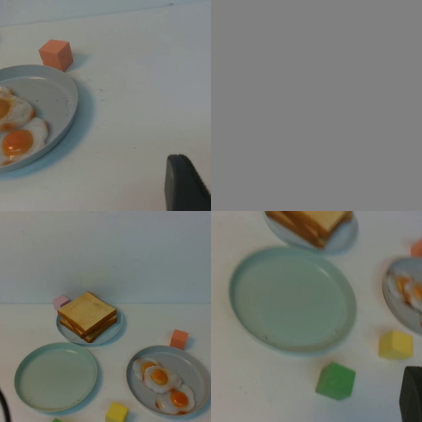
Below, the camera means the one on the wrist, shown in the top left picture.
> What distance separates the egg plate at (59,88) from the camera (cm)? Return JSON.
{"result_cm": 40.5}
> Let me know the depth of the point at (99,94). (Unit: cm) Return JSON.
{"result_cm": 40.3}
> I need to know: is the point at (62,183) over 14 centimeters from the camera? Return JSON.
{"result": true}
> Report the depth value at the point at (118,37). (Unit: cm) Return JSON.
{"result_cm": 52.2}
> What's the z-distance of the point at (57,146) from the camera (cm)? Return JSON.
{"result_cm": 33.4}
